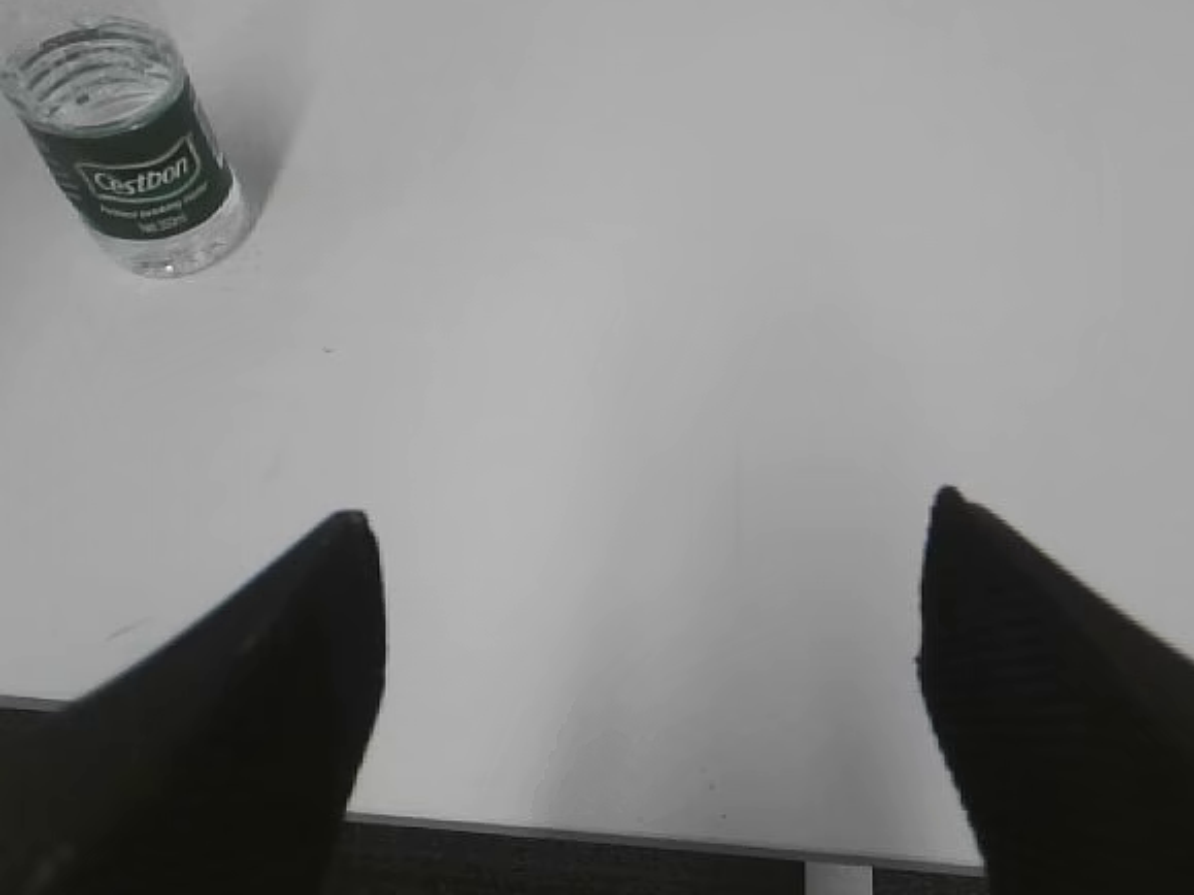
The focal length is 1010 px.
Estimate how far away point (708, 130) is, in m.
0.477
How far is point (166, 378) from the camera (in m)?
0.388
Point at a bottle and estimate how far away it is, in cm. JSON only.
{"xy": [93, 79], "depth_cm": 34.5}
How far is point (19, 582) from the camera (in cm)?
33.9
